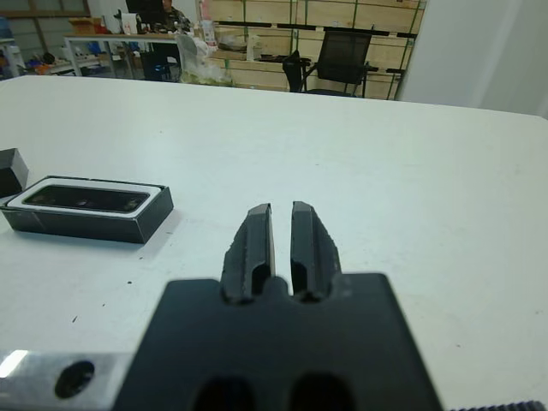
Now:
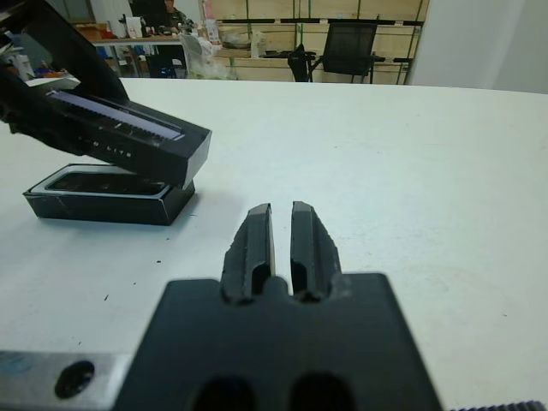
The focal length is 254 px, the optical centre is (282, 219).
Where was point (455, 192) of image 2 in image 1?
[426, 216]
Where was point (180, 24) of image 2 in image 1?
[176, 23]
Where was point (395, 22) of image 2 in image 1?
[389, 33]
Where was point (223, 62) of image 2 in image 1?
[218, 63]
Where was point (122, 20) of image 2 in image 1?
[118, 16]
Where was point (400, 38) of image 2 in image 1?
[393, 49]
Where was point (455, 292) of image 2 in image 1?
[415, 321]
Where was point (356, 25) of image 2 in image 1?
[351, 34]
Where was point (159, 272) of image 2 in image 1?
[129, 294]
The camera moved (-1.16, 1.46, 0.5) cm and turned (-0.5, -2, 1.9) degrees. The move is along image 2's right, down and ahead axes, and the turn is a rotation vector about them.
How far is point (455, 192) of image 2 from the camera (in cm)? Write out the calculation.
Match in image 1: (426, 216)
Lens distortion: small
With the camera's turn undone = (426, 216) rotated by (0.5, 2, -1.9) degrees = (438, 209)
Parallax in x = 438 - 455 = -17 px
Pixels from centre = 438 - 282 = 156 px
Depth = (focal length × move right - pixels from centre × move ahead) / parallax = (254 × (-1.16) - 156 × 0.5) / (-17) = (-294.64 - 78) / (-17) = -372.64 / (-17) = 21.9 cm
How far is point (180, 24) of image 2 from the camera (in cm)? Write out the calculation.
Match in image 1: (176, 23)
Lens distortion: small
With the camera's turn undone = (176, 23) rotated by (0.5, 2, -1.9) degrees = (179, 26)
Parallax in y = 26 - 24 = 2 px, too small to triangulate
Depth ≈ 289.4 cm
